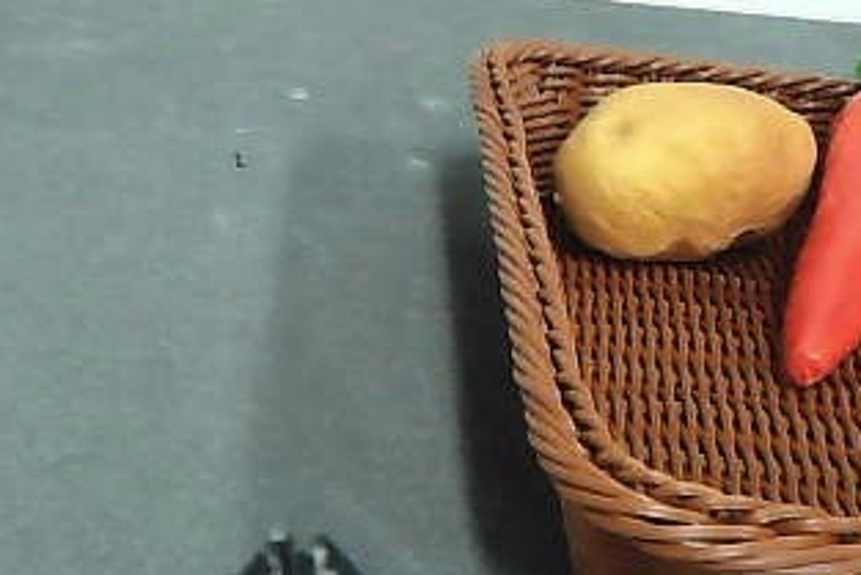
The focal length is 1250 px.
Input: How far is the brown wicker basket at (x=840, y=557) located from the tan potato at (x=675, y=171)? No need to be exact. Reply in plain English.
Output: Straight line: 19 centimetres.
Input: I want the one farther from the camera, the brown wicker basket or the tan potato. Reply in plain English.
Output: The tan potato, it's more distant.
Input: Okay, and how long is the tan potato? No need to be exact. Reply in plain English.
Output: Maybe 9 centimetres.
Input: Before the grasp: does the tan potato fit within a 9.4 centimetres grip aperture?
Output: yes
